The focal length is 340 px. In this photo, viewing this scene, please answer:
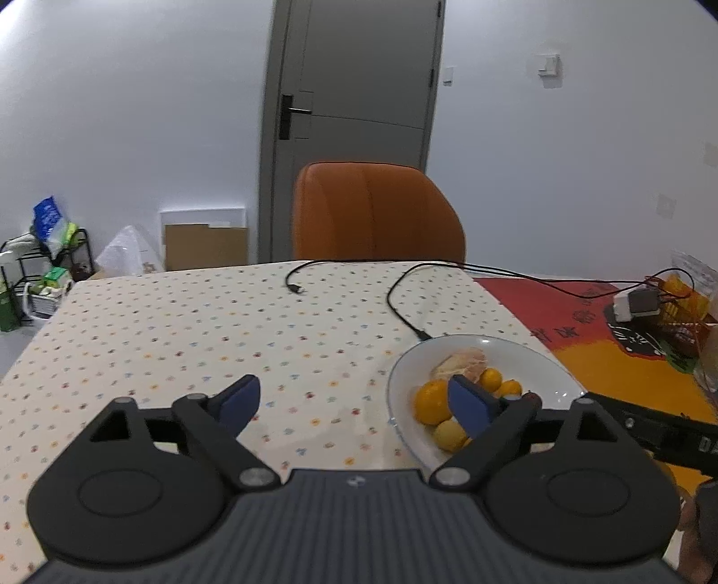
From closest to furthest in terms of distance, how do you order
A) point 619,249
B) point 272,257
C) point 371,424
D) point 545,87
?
point 371,424
point 619,249
point 545,87
point 272,257

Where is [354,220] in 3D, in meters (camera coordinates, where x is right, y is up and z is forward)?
(-0.003, 0.169, 0.699)

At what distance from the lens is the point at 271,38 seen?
1.19 m

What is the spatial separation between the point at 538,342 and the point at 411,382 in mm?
230

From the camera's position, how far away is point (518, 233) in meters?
1.11

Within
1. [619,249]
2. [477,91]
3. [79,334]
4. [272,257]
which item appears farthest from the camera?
[272,257]

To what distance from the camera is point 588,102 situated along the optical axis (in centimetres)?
68.1

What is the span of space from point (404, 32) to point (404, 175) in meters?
1.23

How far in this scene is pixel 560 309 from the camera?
51.6cm

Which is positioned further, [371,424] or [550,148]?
[550,148]

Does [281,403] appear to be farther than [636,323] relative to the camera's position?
No

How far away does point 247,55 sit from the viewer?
47.52 inches

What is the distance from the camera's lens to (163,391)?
271 mm

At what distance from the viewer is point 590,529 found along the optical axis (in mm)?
36

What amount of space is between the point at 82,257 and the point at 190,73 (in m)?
1.11

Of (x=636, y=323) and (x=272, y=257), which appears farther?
(x=272, y=257)

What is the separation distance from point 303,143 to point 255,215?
17.09 inches

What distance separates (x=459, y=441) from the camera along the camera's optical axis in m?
0.23

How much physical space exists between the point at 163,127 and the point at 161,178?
0.26m

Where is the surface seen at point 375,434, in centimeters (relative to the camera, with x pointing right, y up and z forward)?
(1.6, -11.2, 26.3)

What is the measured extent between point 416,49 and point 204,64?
107.5 centimetres

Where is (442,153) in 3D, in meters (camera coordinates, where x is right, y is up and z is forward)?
(0.440, 0.746, 1.542)

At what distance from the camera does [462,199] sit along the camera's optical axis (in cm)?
143.3
